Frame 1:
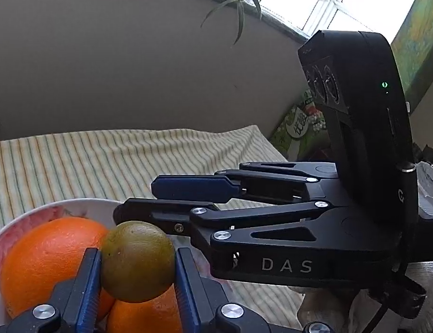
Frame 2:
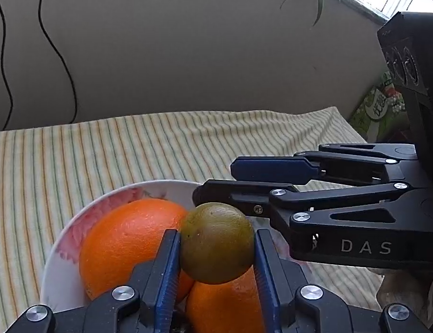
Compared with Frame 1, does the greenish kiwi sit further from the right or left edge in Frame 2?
Left
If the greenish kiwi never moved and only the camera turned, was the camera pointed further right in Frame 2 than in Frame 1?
No
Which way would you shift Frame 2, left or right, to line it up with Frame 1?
Left
